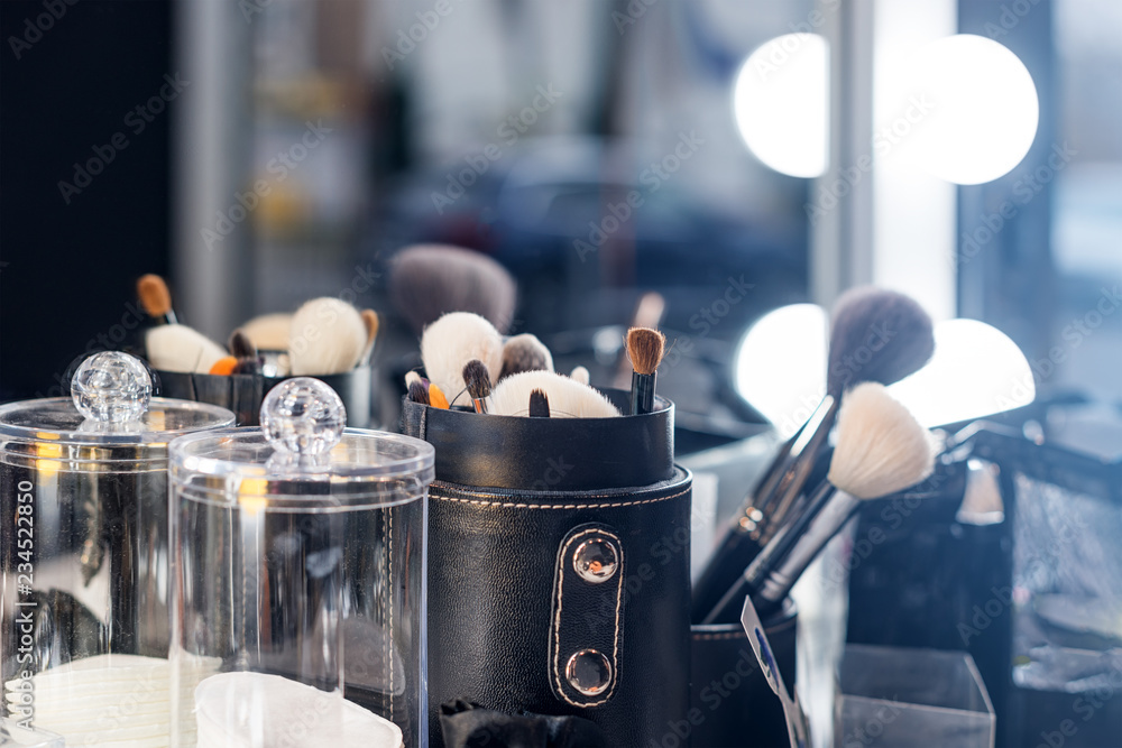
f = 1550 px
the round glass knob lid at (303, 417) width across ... 24 millimetres.
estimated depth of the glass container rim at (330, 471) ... 442 millimetres.
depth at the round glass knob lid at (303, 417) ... 441 millimetres.
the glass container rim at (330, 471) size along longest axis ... 75 millimetres.
